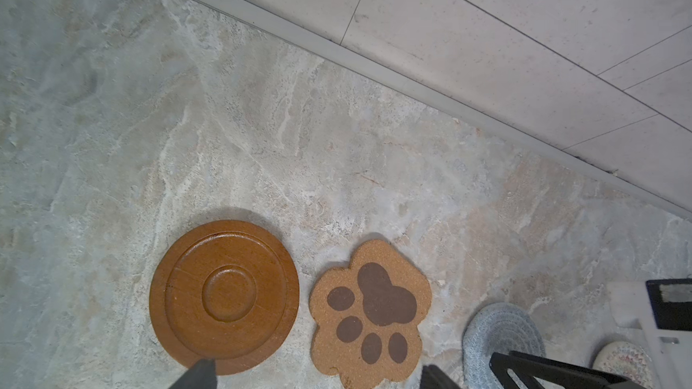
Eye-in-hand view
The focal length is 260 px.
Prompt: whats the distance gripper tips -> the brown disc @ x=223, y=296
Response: 5.3 inches

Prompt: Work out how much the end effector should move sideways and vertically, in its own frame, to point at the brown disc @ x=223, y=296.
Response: 3.0 inches left, 2.3 inches down

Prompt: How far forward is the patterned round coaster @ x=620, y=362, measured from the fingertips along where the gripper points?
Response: 5.8 inches

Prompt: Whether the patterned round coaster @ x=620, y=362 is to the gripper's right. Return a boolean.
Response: true

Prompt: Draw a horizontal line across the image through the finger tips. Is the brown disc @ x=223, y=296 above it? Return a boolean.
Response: true

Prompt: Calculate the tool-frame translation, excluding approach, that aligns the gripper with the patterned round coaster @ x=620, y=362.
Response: 14.2 inches right, 7.9 inches down

